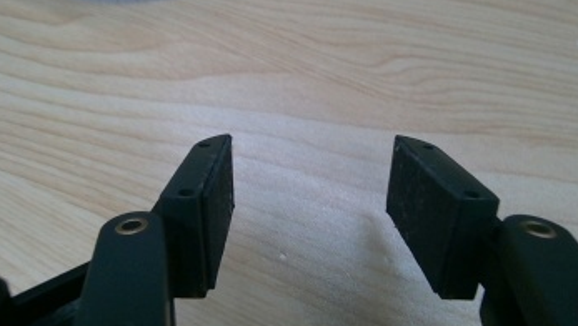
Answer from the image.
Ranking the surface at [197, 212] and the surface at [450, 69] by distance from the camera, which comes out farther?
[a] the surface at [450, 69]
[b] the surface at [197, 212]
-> a
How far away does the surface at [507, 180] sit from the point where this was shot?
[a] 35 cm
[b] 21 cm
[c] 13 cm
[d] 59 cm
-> c
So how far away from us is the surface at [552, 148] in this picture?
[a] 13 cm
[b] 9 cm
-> a
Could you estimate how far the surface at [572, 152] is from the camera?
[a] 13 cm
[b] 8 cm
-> a
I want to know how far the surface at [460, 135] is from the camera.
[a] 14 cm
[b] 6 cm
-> a
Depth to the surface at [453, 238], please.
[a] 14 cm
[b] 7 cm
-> b
